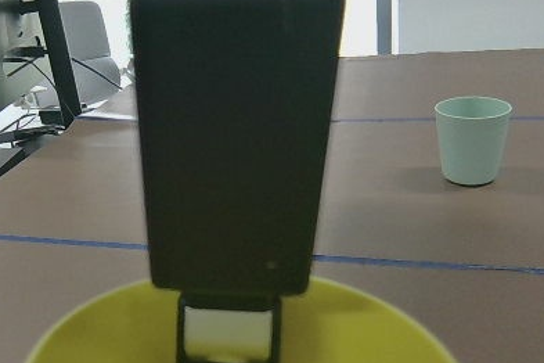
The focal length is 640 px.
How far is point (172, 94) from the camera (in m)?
0.115
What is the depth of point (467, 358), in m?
0.469
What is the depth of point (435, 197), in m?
0.703
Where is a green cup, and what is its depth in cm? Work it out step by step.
Location: (472, 122)
Endpoints: (473, 96), (473, 184)
Size in the image = 184 - 96 = 88 px
True size ~ 10.3 cm
Depth = focal length * true size / size in the image = 640 * 10.3 / 88 = 74.9 cm
